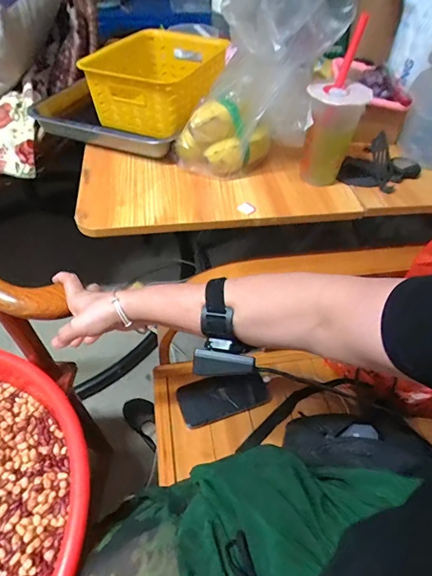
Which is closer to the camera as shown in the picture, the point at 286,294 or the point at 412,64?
the point at 286,294

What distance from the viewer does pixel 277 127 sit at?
2.037ft

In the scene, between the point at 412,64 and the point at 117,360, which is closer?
the point at 412,64

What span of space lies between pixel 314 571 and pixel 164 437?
12.86 inches

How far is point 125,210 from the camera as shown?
0.557m

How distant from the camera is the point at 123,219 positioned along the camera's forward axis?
543 mm

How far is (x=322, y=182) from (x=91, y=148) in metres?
0.404

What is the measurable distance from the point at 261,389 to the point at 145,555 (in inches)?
13.55

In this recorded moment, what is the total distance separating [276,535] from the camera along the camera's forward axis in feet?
1.266

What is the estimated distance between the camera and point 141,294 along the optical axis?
0.438m

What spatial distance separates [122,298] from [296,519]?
307 mm

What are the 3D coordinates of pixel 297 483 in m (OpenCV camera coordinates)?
(0.093, 0.224, 0.429)

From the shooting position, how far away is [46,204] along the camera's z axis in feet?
5.352

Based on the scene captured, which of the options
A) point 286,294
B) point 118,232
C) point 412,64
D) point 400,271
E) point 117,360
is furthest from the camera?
point 117,360

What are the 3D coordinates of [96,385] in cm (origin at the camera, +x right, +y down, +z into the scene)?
(-33.4, 27.2, 105.1)

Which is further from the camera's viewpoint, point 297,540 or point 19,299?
point 19,299

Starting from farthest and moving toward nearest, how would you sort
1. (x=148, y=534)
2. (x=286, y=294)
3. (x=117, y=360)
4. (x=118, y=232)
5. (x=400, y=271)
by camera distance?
1. (x=117, y=360)
2. (x=400, y=271)
3. (x=118, y=232)
4. (x=148, y=534)
5. (x=286, y=294)

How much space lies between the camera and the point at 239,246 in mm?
1321

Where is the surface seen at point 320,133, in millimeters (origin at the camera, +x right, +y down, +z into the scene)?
(152, -226, 558)

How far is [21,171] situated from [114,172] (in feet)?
0.818

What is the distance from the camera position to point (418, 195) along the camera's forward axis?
0.602 m

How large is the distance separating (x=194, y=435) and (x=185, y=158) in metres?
0.467

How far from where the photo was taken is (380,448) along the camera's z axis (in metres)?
0.531
